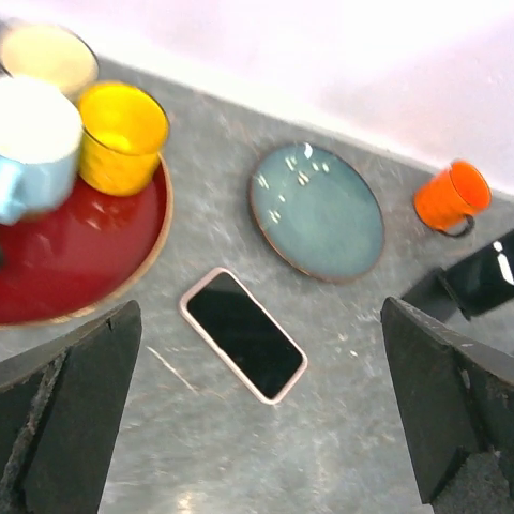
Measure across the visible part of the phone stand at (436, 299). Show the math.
Physical size ≈ 7.1 cm
Endpoints: (419, 280), (450, 315)
Size in the image = √((450 − 419)² + (315 − 280)²) = 47 px
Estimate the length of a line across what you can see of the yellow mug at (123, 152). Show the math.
Physical size ≈ 11.4 cm
Endpoints: (123, 84), (123, 195)
Size in the image = 195 − 84 = 111 px
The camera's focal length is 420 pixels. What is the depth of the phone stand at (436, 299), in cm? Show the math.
Distance = focal length × physical size ÷ size in the image = 420 × 7.1 ÷ 47 = 63.4 cm
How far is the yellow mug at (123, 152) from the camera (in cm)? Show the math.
Distance = focal length × physical size ÷ size in the image = 420 × 11.4 ÷ 111 = 43.1 cm
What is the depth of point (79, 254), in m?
0.43
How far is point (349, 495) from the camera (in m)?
0.46
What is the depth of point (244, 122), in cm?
60.7
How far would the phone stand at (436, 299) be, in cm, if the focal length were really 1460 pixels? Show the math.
Distance = focal length × physical size ÷ size in the image = 1460 × 7.1 ÷ 47 = 220.6 cm
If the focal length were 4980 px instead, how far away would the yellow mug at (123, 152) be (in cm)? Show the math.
Distance = focal length × physical size ÷ size in the image = 4980 × 11.4 ÷ 111 = 511.5 cm
